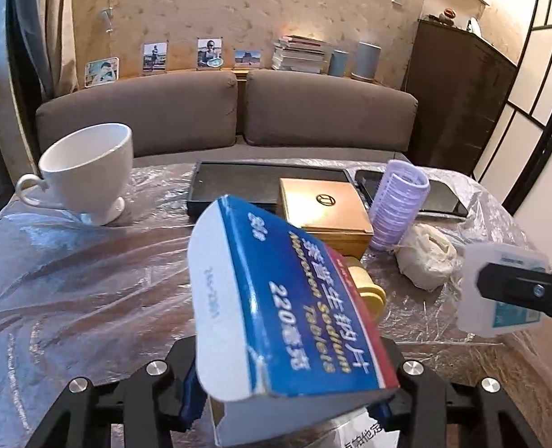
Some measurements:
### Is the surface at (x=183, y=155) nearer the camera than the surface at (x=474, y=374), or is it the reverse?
The nearer one is the surface at (x=474, y=374).

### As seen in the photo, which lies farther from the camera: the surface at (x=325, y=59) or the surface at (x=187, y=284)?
The surface at (x=325, y=59) sits farther back.

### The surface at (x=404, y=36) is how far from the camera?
About 1.259 m.

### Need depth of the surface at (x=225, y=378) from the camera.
The depth is 0.048 m.

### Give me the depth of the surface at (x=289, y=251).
It's roughly 0.074 m from the lens.

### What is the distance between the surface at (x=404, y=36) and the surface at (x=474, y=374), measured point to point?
Straight line: 1.797 m.

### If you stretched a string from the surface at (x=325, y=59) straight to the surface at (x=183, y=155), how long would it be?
Close to 0.865 m.

